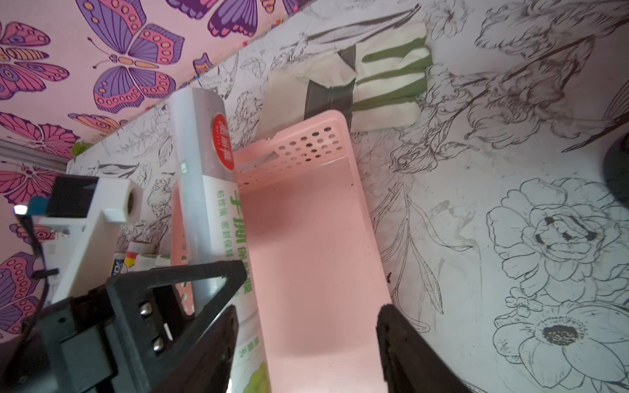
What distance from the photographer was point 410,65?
28.3 centimetres

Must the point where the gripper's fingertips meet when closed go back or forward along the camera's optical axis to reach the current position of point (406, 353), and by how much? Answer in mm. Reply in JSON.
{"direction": "back", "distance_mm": 21}

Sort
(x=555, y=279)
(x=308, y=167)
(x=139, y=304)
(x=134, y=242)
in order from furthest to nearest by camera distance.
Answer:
(x=134, y=242) → (x=308, y=167) → (x=555, y=279) → (x=139, y=304)

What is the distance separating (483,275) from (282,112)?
0.33 m

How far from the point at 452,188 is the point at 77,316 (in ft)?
1.05

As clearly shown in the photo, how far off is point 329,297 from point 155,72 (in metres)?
0.57

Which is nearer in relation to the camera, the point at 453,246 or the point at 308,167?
the point at 453,246

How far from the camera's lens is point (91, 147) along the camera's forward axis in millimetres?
616

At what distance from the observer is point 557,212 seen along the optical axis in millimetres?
208

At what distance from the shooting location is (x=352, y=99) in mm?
312

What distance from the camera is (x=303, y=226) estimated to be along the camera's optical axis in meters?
0.30

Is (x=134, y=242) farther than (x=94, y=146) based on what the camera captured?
No

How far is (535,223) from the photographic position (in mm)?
213

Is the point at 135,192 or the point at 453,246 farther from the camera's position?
the point at 453,246

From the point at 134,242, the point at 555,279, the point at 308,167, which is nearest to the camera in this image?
the point at 555,279

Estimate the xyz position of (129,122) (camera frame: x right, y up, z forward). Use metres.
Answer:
(-0.483, 0.176, 0.595)

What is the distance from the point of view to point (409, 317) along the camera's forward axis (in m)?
0.24

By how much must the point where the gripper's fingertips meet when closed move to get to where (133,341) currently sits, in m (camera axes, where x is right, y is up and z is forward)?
(-0.094, -0.023, 0.022)

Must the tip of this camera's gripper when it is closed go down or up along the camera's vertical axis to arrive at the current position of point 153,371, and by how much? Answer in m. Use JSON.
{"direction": "down", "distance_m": 0.040}

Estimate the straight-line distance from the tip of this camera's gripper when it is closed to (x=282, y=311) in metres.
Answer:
0.22

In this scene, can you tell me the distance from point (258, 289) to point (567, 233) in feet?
1.11

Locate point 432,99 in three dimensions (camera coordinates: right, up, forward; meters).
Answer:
(0.155, 0.109, 0.277)

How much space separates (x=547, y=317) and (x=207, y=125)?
33.4 centimetres

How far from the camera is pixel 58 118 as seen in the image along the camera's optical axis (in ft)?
1.84

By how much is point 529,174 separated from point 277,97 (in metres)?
0.34

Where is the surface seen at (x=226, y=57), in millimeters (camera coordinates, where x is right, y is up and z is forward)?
(-178, 272, 477)

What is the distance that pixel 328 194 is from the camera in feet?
0.99
